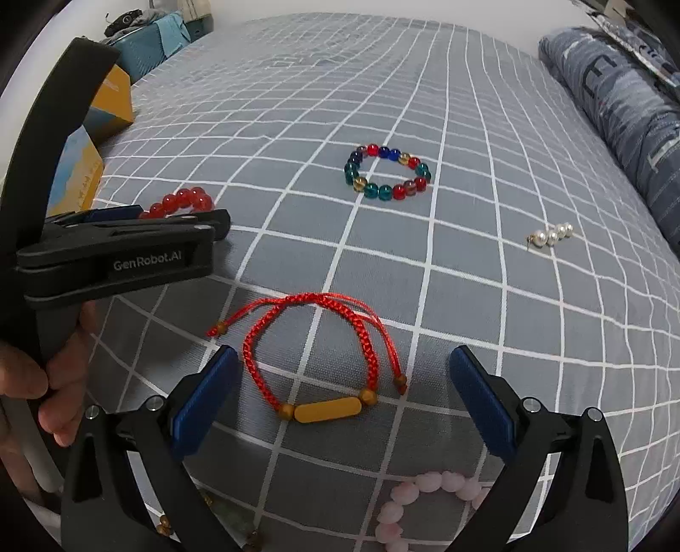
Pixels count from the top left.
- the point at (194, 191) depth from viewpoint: 16.3cm.
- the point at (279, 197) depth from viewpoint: 16.8cm.
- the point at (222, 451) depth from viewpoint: 9.3cm.
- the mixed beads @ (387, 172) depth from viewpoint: 18.4cm.
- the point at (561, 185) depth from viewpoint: 19.7cm.
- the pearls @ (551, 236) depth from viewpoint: 15.0cm.
